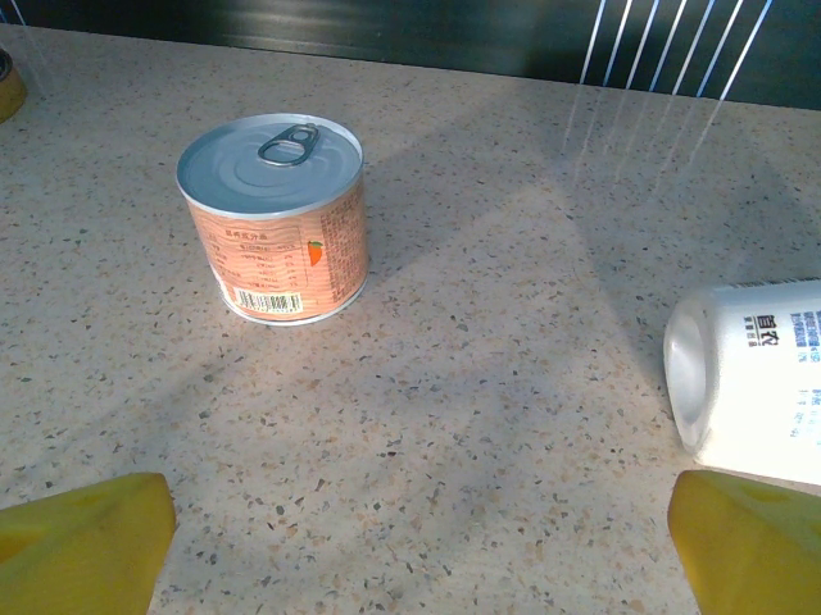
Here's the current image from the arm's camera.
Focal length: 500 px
From the lens, the barcode near x=286, y=301 is about 21.4 cm away.
The barcode near x=286, y=301 is positioned to the gripper's left.
From the lens, the can near x=270, y=182 is about 19.5 cm away.
To bring the tool in line with the can near x=270, y=182, nudge it left.
